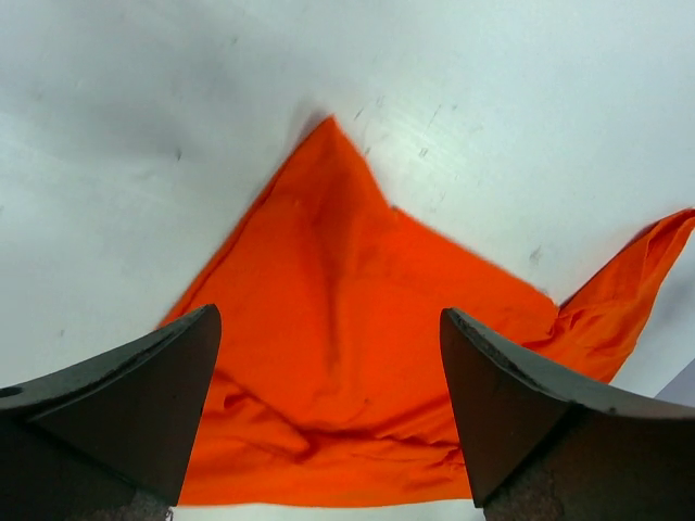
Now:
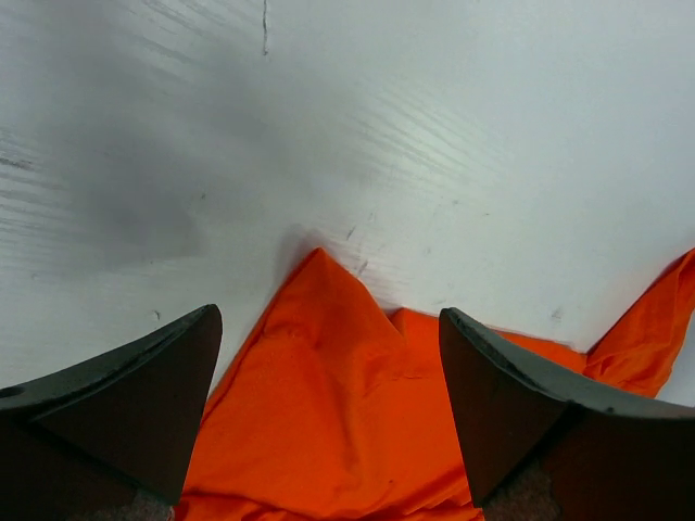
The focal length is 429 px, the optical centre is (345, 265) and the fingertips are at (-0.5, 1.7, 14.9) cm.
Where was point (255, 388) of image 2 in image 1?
[254, 254]
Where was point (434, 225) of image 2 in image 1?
[433, 126]
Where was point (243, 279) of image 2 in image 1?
[259, 135]
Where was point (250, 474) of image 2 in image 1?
[237, 353]
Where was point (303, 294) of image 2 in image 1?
[310, 163]
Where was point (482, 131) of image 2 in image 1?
[484, 41]
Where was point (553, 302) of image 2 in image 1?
[532, 242]
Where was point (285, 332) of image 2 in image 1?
[289, 200]
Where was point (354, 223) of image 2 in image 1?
[363, 103]
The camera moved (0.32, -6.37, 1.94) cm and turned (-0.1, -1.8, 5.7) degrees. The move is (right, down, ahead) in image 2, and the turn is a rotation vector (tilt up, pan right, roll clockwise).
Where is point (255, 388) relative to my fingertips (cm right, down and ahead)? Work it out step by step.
Match in image 1: (254, 254)
Lens distortion: small
Corrected for the turn = (254, 254) rotated by (0.1, 1.8, -5.7) degrees = (267, 262)
Shift in y = 262 − 388 = -126 px
Pixels from centre = 262 − 265 = -3 px
Depth = (focal length × move down − pixels from centre × move ahead) ÷ shift = (429 × (-6.37) − (-3) × 1.94) ÷ (-126) = (-2732.73 − (-5.82)) ÷ (-126) = -2726.91 ÷ (-126) = 21.6 cm
Right of the camera = (x − centre x) × depth ÷ focal length = (255 − 345) × 21.6 ÷ 429 = -4.5 cm
Down from the camera = (y − centre y) × depth ÷ focal length = (388 − 265) × 21.6 ÷ 429 = 6.2 cm
Offset = (right, down, depth) − fingertips = (-4.5, 6.2, 21.6) − (-0.5, 1.7, 14.9) = (-4.0, 4.5, 6.7) cm
Between the fingers? no
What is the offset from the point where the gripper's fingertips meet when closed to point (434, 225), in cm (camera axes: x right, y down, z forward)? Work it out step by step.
Match in image 1: (433, 126)
Lens distortion: small
Corrected for the turn = (433, 126) rotated by (0.1, 1.8, -5.7) degrees = (433, 115)
Shift in y = 115 − 225 = -110 px
Pixels from centre = 115 − 265 = -150 px
Depth = (focal length × move down − pixels from centre × move ahead) ÷ shift = (429 × (-6.37) − (-150) × 1.94) ÷ (-110) = (-2732.73 − (-291)) ÷ (-110) = -2441.73 ÷ (-110) = 22.2 cm
Right of the camera = (x − centre x) × depth ÷ focal length = (434 − 345) × 22.2 ÷ 429 = 4.6 cm
Down from the camera = (y − centre y) × depth ÷ focal length = (225 − 265) × 22.2 ÷ 429 = -2.1 cm
Offset = (right, down, depth) − fingertips = (4.6, -2.1, 22.2) − (-0.5, 1.7, 14.9) = (5.1, -3.8, 7.3) cm
Between the fingers? no
